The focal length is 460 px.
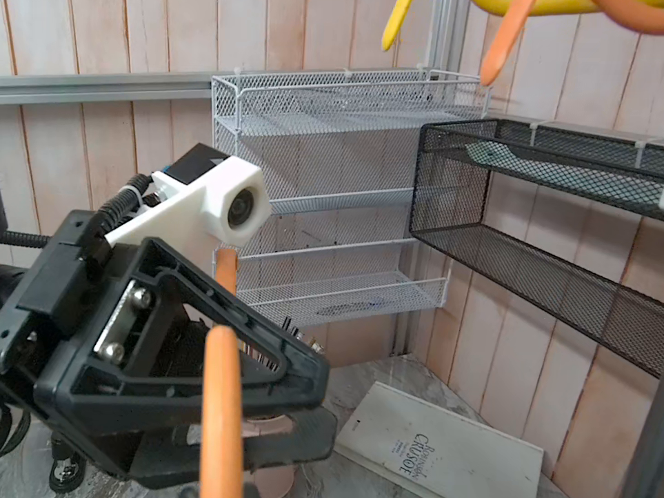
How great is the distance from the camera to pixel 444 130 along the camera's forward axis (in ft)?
1.88

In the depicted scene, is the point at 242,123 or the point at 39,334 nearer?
the point at 39,334

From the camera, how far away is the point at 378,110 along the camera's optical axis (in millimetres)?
622

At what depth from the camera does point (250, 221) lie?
0.22 m

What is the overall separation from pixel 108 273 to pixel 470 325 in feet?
2.31

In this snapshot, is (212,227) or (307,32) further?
(307,32)

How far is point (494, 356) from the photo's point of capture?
0.76 m

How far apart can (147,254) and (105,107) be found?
0.50 metres

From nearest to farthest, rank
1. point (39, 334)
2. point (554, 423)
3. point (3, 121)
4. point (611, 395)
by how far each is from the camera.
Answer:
point (39, 334), point (3, 121), point (611, 395), point (554, 423)

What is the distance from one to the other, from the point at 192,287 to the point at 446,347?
2.399 ft

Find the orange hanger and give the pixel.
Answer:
(219,384)

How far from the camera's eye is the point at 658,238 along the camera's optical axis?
57.8 centimetres

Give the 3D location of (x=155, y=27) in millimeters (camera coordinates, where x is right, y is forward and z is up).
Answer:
(-228, 561, 267)

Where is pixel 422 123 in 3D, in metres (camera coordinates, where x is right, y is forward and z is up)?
(0.101, 0.607, 0.144)

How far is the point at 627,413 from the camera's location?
620mm

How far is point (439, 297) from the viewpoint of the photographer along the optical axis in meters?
0.77

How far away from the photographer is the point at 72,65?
526 mm

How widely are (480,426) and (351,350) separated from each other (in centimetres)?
22.3
